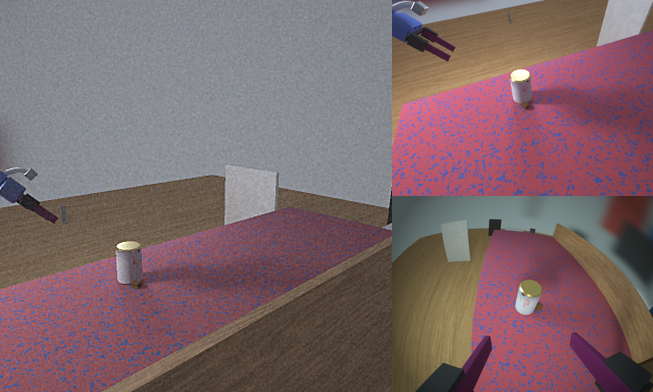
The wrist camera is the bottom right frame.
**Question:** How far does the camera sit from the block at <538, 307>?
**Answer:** 0.385 meters.

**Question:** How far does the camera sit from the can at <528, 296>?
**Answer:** 0.292 meters.

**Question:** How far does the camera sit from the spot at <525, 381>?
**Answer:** 0.220 meters.

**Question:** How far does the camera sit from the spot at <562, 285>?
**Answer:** 0.527 meters.

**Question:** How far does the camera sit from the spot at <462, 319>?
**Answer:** 1.065 meters.

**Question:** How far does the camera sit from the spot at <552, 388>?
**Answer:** 0.209 meters.

